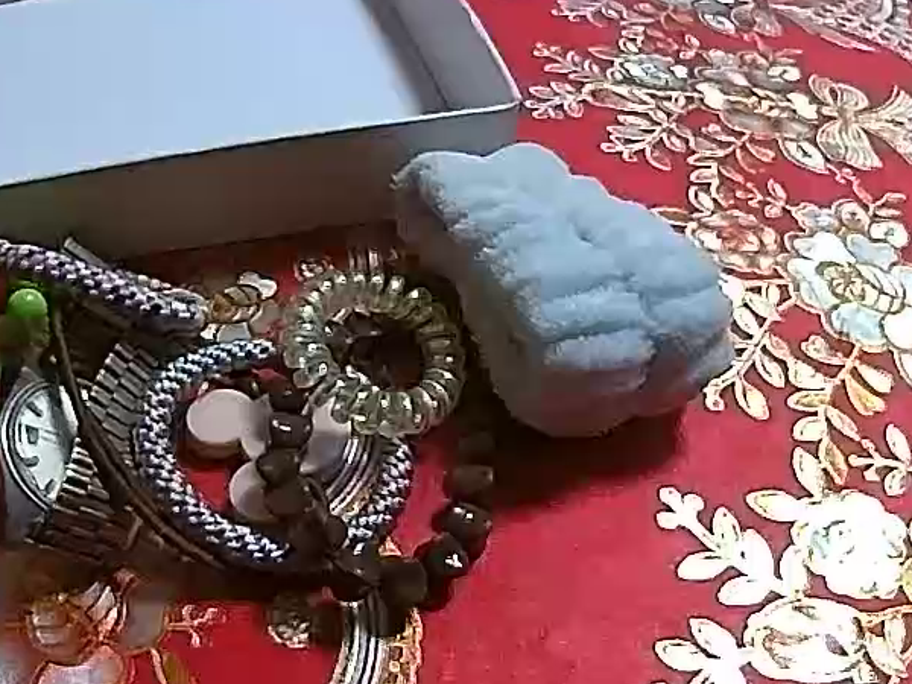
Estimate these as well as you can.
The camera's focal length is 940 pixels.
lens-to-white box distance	0.313 m
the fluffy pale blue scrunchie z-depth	0.182 m
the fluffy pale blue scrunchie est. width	0.049 m
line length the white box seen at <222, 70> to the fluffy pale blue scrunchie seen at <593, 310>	0.195 m
